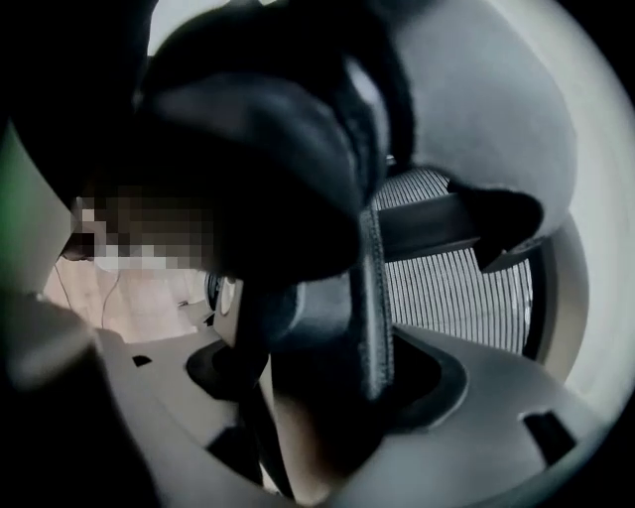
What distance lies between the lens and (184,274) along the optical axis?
2.267 feet
